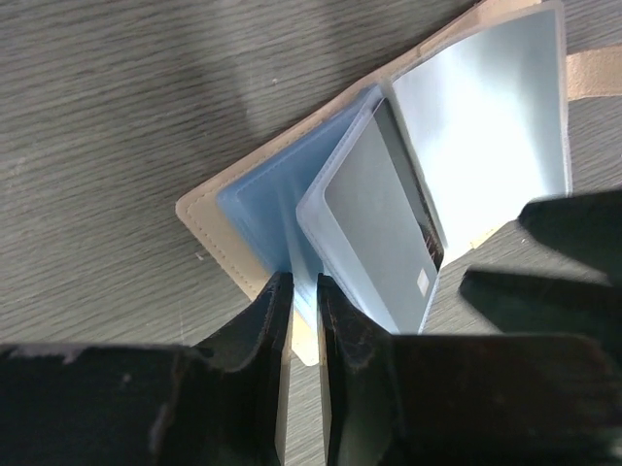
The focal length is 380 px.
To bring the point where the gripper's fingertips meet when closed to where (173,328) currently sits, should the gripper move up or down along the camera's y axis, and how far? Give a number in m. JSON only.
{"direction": "down", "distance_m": 0.018}

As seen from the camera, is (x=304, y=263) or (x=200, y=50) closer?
(x=200, y=50)

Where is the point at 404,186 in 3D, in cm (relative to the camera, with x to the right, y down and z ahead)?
(3.6, -1.9, 14.9)

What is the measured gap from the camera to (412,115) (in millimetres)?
140

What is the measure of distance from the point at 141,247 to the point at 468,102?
0.430ft

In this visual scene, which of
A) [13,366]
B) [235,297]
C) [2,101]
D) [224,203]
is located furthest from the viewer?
[235,297]

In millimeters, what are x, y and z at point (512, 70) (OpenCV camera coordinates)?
(78, -64, 146)

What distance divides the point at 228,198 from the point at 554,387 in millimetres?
111

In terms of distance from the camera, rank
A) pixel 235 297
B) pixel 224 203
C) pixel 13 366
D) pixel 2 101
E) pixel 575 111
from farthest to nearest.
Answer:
pixel 575 111 > pixel 235 297 > pixel 224 203 > pixel 2 101 > pixel 13 366

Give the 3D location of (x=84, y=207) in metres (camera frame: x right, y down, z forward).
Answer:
(-0.070, -0.009, 0.117)

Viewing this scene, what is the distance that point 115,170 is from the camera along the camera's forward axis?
116 mm

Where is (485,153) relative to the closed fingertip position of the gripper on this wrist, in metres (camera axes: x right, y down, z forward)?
(0.076, -0.052, 0.009)

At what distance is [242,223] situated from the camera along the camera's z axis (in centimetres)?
13.3

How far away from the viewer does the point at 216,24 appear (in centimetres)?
11.0

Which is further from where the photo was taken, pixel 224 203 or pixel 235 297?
pixel 235 297

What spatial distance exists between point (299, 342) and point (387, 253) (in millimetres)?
62

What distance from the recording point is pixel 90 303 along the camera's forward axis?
130 mm

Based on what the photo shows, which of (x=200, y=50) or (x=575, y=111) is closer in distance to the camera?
(x=200, y=50)

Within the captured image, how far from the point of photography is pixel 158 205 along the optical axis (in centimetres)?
12.6

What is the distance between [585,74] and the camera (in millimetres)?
165

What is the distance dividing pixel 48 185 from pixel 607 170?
27.0 centimetres

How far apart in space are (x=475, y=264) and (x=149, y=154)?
0.169 m

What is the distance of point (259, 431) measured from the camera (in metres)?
0.062

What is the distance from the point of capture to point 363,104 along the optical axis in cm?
13.0

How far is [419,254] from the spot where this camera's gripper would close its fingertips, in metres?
0.051

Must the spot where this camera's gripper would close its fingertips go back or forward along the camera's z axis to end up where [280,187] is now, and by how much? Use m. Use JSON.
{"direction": "back", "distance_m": 0.019}

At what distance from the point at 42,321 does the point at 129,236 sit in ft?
0.136
